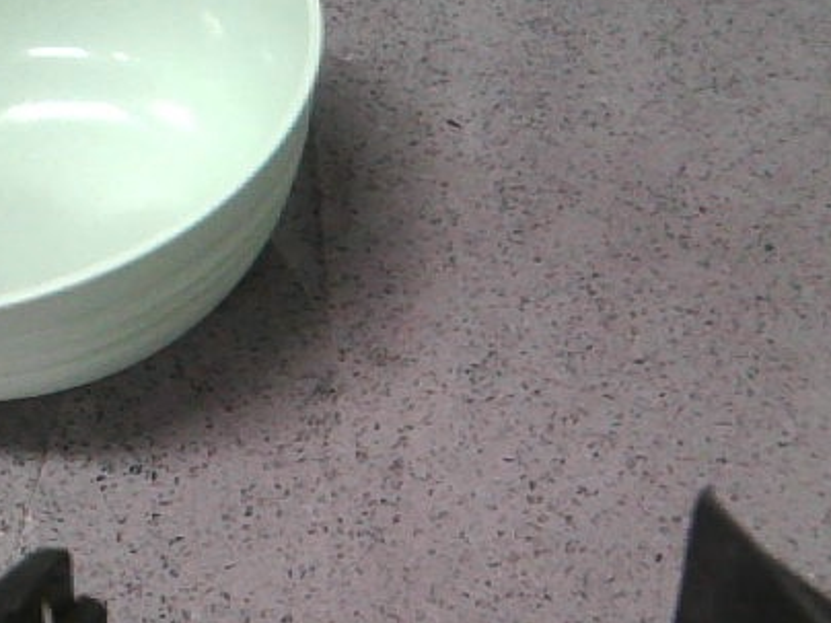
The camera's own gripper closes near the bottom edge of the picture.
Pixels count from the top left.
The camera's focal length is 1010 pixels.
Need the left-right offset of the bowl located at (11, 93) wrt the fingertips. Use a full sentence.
Seen from the wrist camera, the bowl is offset from the fingertips by 133 millimetres left.
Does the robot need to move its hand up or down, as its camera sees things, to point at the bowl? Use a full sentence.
To point straight at the bowl, the robot's hand shifts in its camera picture up.
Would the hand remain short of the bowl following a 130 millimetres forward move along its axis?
yes
